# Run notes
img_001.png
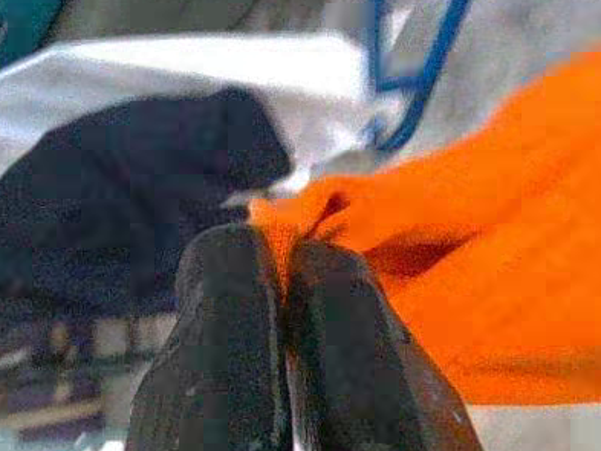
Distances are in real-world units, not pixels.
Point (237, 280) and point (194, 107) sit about 60.6 centimeters from each other.
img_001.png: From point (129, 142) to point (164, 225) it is 11.2 centimeters.
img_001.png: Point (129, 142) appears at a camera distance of 62.9 centimeters.
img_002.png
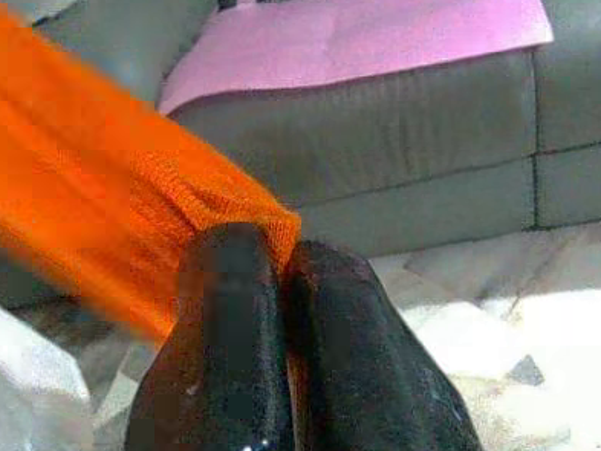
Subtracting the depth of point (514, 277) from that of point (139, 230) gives -93.3 centimeters.
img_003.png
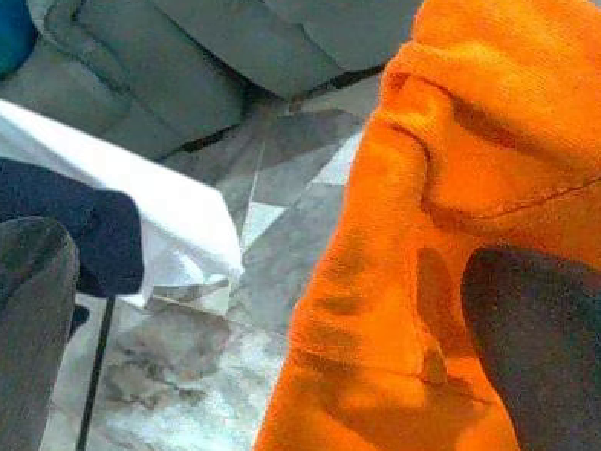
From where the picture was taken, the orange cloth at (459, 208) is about 10.7 centimeters away.
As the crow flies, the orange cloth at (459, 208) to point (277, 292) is 96.4 centimeters.
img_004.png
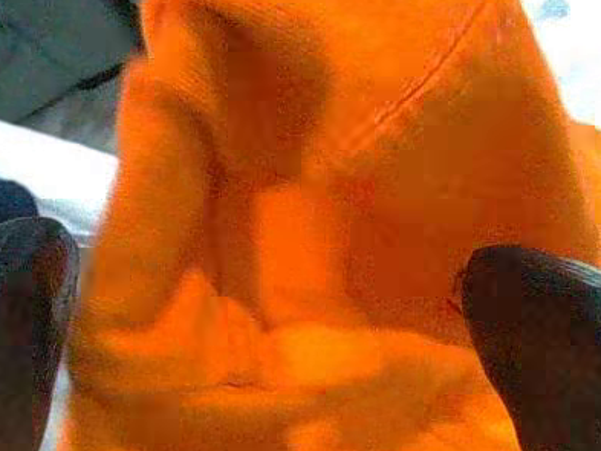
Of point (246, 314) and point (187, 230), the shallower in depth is point (187, 230).
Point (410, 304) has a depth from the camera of 12.6 centimeters.
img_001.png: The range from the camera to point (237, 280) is 7.6 centimeters.
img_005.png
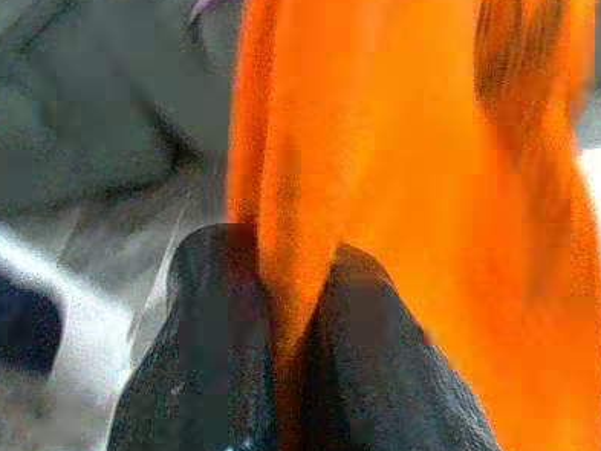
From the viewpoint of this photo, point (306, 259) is 6.8 centimeters away.
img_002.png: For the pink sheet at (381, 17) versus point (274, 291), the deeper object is the pink sheet at (381, 17).
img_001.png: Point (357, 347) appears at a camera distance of 6.7 centimeters.
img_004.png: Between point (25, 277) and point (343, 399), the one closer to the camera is point (25, 277).
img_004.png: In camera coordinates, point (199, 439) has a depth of 10.3 centimeters.
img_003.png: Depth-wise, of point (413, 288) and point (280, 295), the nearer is point (413, 288).
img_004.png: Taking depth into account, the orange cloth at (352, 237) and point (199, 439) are 4.4 centimeters apart.
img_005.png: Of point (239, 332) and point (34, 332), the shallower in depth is point (239, 332).
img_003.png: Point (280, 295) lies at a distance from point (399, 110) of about 96.7 centimeters.
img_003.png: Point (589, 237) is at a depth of 10.7 centimeters.
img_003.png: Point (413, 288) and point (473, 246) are 1.3 centimeters apart.
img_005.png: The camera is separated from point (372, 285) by 7.0 centimeters.
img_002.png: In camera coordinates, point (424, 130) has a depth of 86.9 centimeters.
